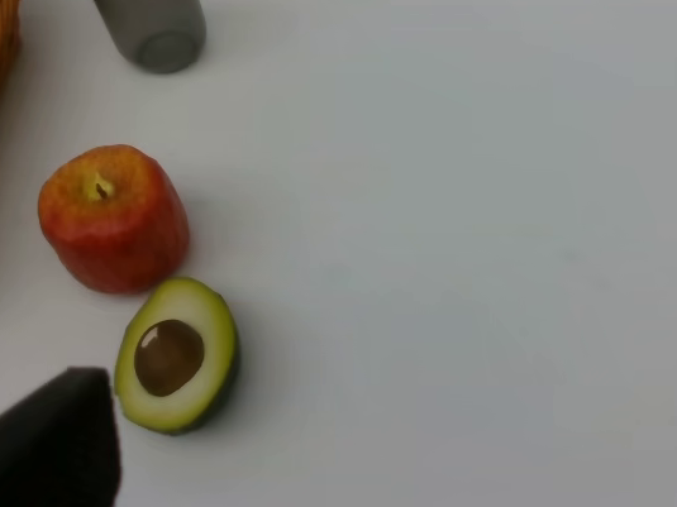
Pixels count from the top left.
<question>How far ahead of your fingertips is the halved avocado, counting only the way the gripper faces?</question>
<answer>21.4 centimetres</answer>
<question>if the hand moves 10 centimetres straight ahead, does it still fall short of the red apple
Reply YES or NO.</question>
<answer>YES</answer>
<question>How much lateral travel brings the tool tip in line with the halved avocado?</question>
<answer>left: 10.6 centimetres</answer>
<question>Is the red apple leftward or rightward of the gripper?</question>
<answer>left</answer>
